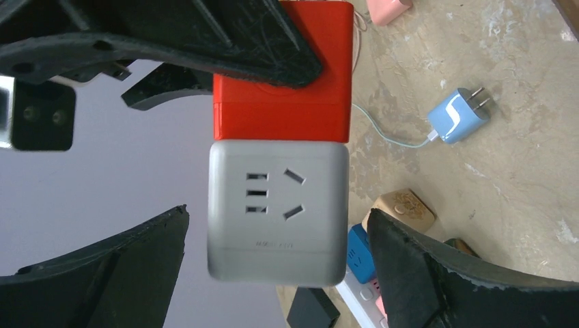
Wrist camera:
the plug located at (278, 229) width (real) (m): 0.054
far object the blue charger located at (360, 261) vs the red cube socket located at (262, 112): blue charger
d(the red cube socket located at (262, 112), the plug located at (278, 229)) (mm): 47
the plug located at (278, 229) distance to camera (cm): 11.2
